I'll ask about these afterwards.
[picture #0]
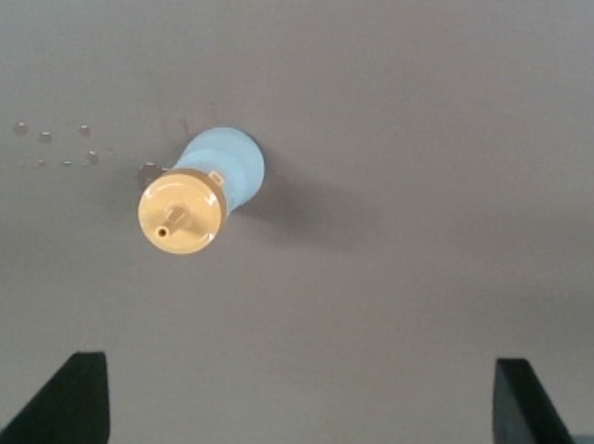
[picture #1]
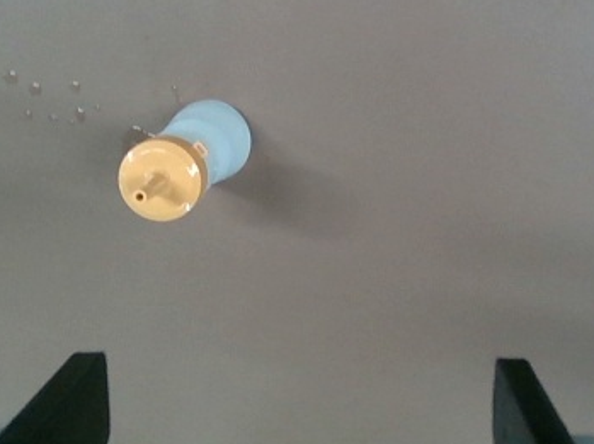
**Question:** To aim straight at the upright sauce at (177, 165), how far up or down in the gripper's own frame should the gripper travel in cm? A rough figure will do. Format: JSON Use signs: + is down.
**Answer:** {"down_cm": -1}

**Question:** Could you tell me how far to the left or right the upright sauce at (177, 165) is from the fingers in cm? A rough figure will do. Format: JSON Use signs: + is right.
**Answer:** {"right_cm": -9}

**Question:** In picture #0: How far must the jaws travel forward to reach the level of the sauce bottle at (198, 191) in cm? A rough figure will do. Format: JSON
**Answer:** {"result_cm": 25}

